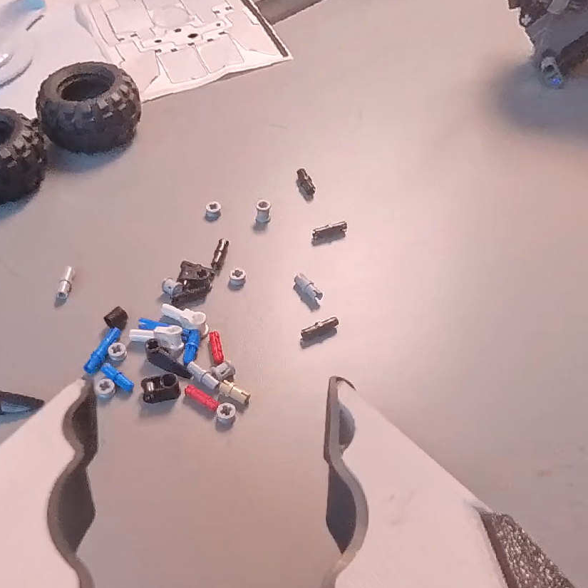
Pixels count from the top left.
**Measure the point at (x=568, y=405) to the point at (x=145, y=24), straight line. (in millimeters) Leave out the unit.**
356

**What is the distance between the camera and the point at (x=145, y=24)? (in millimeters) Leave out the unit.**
429

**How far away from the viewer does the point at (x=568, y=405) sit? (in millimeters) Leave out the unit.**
230

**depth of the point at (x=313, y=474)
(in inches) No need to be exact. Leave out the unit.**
8

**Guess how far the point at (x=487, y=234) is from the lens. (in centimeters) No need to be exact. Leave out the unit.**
30

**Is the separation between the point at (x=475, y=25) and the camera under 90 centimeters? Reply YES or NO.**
YES

